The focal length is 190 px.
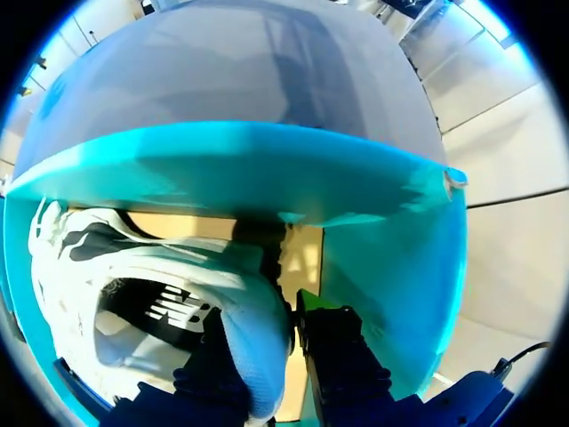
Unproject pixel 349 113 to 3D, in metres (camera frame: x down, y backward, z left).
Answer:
(-0.129, -0.196, -0.083)

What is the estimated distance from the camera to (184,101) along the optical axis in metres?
0.173

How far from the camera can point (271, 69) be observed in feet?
0.624

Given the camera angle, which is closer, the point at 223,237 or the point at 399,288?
the point at 399,288

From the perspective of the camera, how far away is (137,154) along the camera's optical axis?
0.036 meters

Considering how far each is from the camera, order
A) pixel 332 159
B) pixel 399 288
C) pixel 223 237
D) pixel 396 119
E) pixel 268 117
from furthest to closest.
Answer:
pixel 396 119 > pixel 268 117 > pixel 223 237 > pixel 399 288 > pixel 332 159

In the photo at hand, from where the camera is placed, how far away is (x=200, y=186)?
0.224 ft

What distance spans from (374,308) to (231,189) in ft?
0.291

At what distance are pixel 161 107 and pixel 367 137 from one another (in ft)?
0.853

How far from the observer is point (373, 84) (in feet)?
0.688

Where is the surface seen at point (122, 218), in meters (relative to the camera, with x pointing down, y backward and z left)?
(0.000, -0.148, 0.174)

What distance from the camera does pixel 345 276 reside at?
12.0 centimetres

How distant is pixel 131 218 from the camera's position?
0.492 feet

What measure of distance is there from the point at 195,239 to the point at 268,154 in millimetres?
133

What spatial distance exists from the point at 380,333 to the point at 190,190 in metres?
0.111

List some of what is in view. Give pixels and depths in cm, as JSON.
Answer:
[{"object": "box wall", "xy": [267, 178], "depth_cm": 5.7}]

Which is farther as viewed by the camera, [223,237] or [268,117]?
[268,117]

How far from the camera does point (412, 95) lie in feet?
0.731
